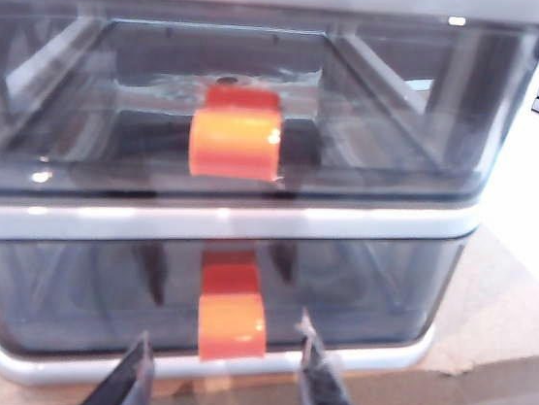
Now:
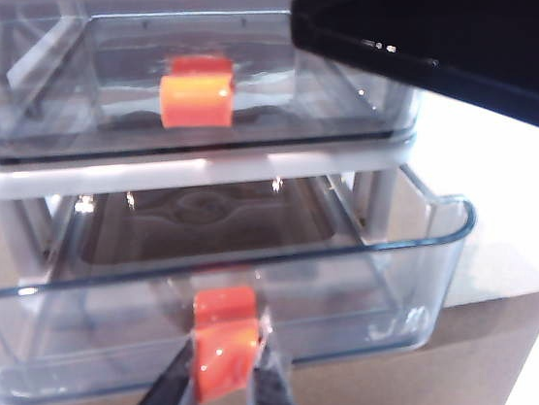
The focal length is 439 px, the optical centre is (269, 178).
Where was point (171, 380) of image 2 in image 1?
on the gripper
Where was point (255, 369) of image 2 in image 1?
on the gripper
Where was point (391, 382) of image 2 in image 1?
out of view
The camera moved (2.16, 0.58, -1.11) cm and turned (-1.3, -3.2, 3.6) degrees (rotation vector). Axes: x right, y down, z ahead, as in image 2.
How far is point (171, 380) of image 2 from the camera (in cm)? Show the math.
In image 1: it moves with the camera, so can't triangulate
Estimated depth ~ 8.2 cm
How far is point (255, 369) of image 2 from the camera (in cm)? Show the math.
In image 1: it moves with the camera, so can't triangulate
Estimated depth ~ 8.4 cm
